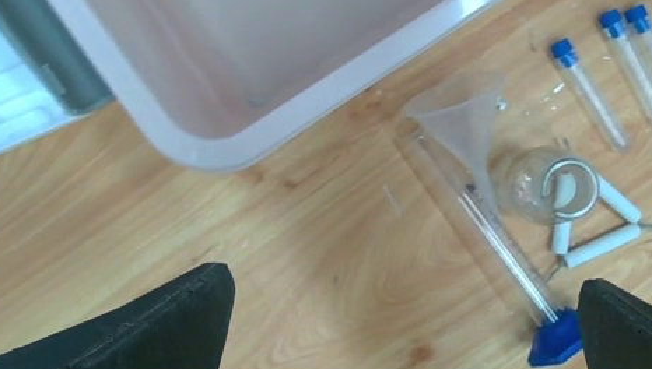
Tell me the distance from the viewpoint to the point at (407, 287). 392 millimeters
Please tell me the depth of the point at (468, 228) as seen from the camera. 388 millimeters
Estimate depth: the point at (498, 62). 383 millimeters
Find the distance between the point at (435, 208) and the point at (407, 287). 55 millimeters
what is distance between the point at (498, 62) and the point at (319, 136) 125 millimeters
